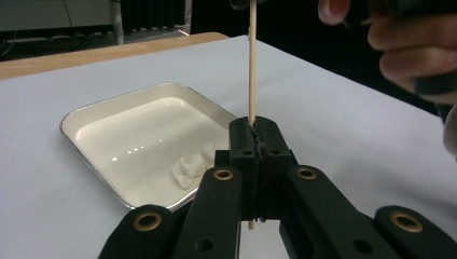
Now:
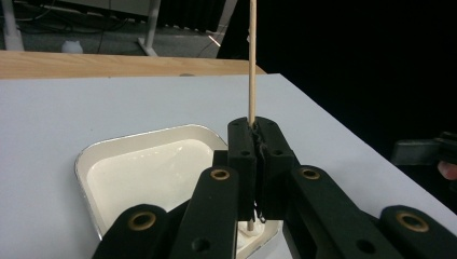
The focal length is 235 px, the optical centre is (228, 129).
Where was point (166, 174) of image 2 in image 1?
[148, 126]
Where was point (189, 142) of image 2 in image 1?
[164, 100]
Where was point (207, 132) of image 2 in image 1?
[181, 89]
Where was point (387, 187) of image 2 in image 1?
[361, 103]
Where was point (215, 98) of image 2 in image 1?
[183, 64]
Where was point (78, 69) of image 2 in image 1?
[49, 68]
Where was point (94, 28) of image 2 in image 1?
[63, 50]
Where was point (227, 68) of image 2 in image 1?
[193, 41]
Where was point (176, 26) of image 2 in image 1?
[143, 28]
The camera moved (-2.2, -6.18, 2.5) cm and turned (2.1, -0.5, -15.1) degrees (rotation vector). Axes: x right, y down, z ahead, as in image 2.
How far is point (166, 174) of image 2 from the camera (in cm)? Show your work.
Match in image 1: (148, 126)
Lens distortion: small
Corrected for the turn = (148, 126) rotated by (-2.1, 0.5, 15.1) degrees = (153, 114)
Parallax in y = 114 - 174 = -60 px
Pixels from centre = 114 - 129 = -15 px
Depth = (focal length × move down - pixels from centre × move ahead) / parallax = (235 × (-6.18) - (-15) × 2.5) / (-60) = (-1452.3 - (-37.5)) / (-60) = -1414.8 / (-60) = 23.6 cm
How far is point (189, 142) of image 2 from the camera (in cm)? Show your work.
Match in image 1: (164, 100)
Lens distortion: small
Corrected for the turn = (164, 100) rotated by (-2.1, 0.5, 15.1) degrees = (175, 93)
Parallax in y = 93 - 142 = -49 px
Pixels from centre = 93 - 129 = -36 px
Depth = (focal length × move down - pixels from centre × move ahead) / parallax = (235 × (-6.18) - (-36) × 2.5) / (-49) = (-1452.3 - (-90)) / (-49) = -1362.3 / (-49) = 27.8 cm
